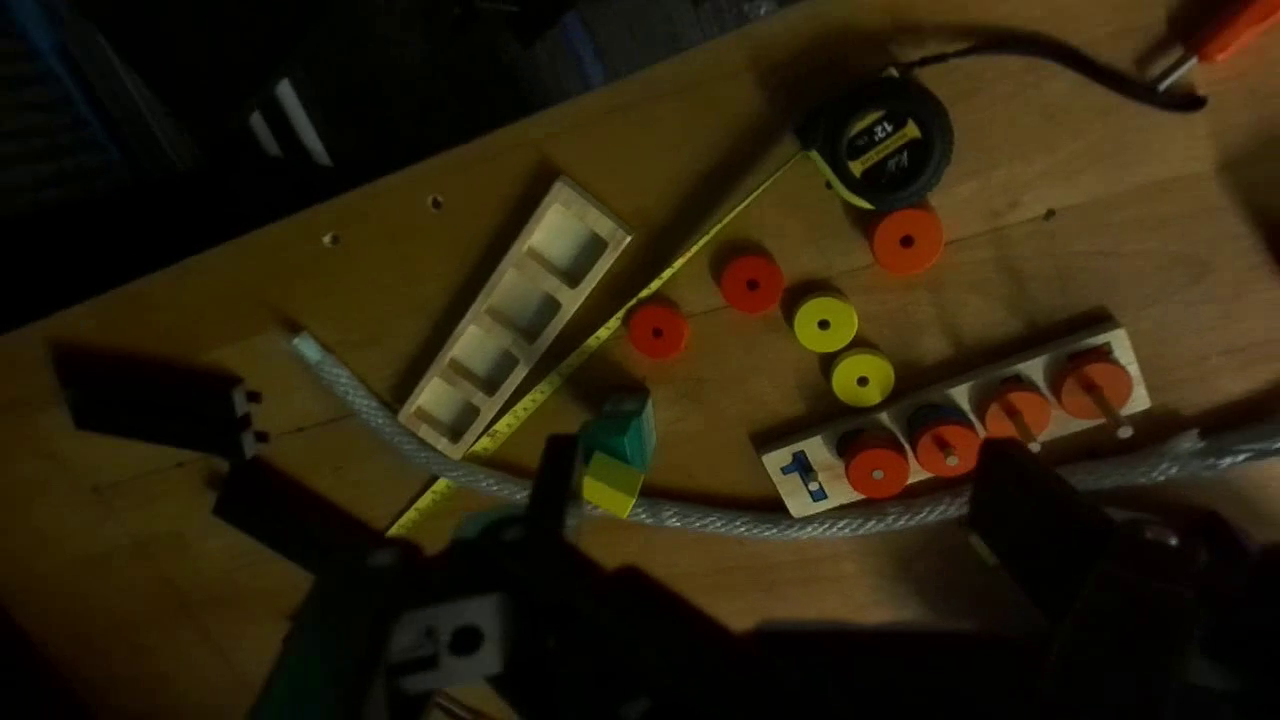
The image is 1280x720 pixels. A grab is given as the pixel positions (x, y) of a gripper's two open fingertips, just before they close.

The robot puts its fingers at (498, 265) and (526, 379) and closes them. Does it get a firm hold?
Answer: No

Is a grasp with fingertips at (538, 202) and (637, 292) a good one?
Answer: No

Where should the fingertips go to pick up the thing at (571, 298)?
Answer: [[459, 297], [552, 368]]

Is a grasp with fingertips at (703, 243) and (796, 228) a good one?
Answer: No

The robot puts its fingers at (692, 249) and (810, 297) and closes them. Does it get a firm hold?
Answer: No

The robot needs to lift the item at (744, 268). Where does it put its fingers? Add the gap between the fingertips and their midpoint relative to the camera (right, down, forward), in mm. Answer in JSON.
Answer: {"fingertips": [[709, 284], [800, 275]], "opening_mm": 54, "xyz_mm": [65, -50, 437]}

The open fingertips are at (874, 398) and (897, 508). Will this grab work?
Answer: Yes

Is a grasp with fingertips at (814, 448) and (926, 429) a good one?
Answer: No

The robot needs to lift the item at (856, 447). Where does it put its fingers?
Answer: [[867, 511], [883, 399]]

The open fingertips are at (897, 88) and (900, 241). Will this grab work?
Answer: No

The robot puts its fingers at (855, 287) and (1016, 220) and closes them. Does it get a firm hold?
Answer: No

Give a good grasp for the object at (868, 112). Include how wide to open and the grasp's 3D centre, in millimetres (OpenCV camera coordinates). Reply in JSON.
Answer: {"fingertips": [[831, 209], [972, 121]], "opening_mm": 80, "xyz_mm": [134, -104, 387]}

